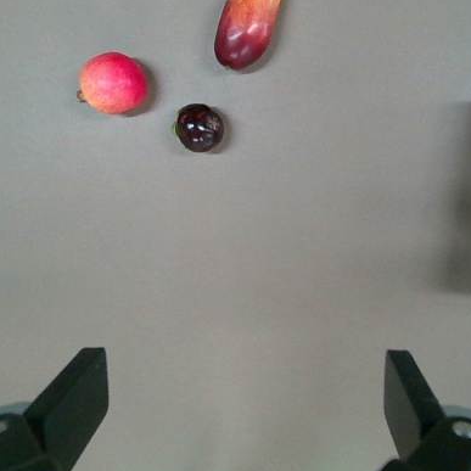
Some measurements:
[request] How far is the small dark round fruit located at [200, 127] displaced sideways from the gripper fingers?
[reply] Left by 3.2 inches
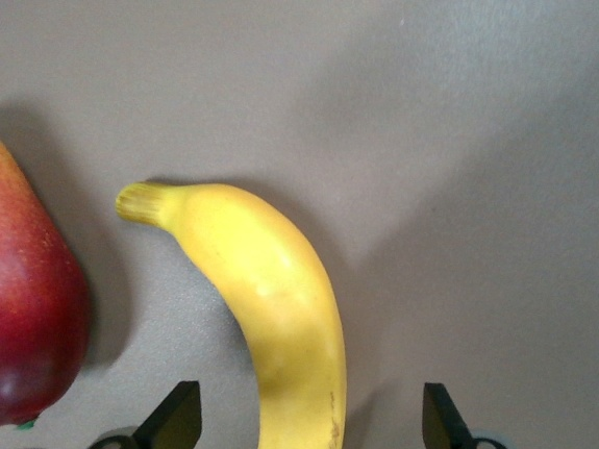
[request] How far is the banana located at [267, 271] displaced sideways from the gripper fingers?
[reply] Left by 0.6 inches
